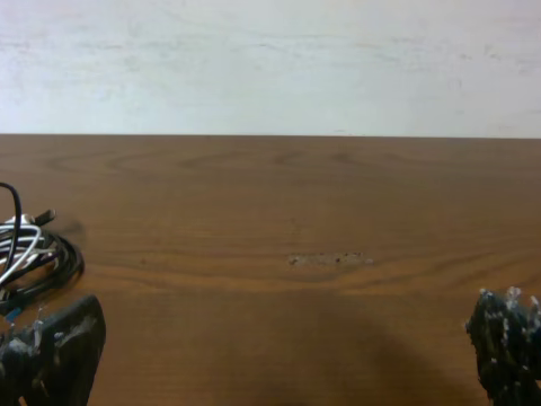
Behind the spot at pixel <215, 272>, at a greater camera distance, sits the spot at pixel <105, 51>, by 20.6 centimeters.
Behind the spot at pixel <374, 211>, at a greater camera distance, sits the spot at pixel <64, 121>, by 18.6 centimeters.
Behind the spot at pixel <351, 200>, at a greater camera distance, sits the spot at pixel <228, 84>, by 12.5 centimeters.
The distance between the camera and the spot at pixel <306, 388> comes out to 24.7 centimeters.
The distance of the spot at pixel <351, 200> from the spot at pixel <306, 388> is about 24.7 centimeters.
